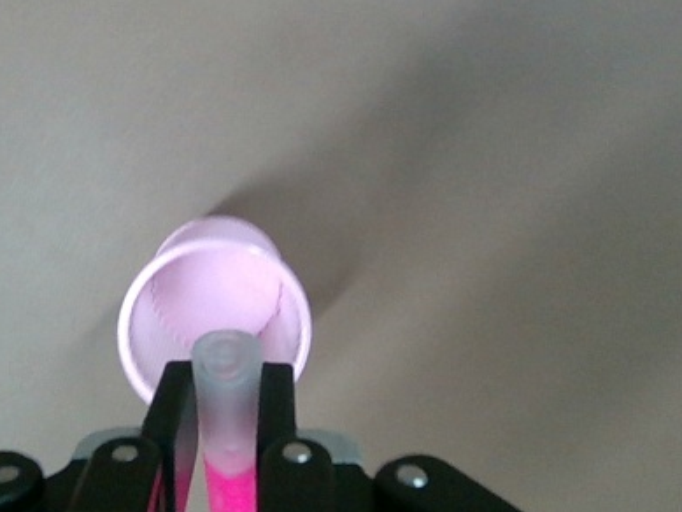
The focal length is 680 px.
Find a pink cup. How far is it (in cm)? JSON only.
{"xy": [216, 277], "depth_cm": 40.6}
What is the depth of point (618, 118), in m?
0.421
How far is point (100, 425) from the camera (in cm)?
41.0
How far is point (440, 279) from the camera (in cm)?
41.9
